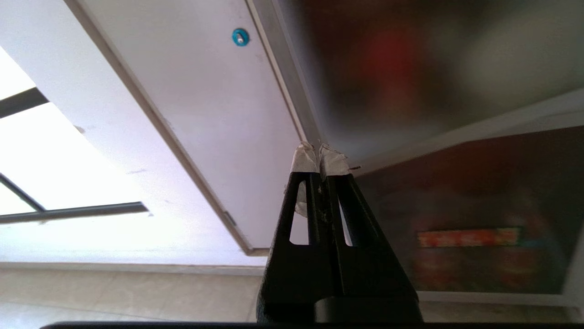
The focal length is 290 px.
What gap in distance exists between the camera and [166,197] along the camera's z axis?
4.698ft

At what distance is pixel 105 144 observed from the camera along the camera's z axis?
1.265 metres

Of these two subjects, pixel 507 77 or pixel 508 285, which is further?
pixel 508 285

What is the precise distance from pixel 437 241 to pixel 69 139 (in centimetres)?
168.1

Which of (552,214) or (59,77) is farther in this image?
(59,77)

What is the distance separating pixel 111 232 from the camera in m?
1.860

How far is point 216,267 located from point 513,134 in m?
1.645

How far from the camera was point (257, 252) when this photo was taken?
1604 millimetres

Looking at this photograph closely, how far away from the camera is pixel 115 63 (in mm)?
1000

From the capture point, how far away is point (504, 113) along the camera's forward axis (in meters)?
0.591

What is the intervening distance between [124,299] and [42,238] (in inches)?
34.57

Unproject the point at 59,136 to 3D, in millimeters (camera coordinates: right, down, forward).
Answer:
(-1161, -160, 1448)

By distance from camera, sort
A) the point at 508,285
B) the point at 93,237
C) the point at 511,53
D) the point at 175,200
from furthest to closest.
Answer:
1. the point at 93,237
2. the point at 175,200
3. the point at 508,285
4. the point at 511,53

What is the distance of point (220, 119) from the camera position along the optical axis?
1061mm

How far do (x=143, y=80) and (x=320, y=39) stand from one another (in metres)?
0.728

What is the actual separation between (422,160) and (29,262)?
351.5cm

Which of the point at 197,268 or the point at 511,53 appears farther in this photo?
the point at 197,268

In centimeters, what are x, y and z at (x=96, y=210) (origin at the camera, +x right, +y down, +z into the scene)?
(-121.9, 26.1, 181.8)

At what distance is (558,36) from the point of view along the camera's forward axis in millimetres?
505

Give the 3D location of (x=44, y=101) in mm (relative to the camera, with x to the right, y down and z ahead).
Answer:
(-1101, -301, 1289)

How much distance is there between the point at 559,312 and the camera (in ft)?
3.415

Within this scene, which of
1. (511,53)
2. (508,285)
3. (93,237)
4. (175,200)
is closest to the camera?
(511,53)

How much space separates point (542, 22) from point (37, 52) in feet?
4.676
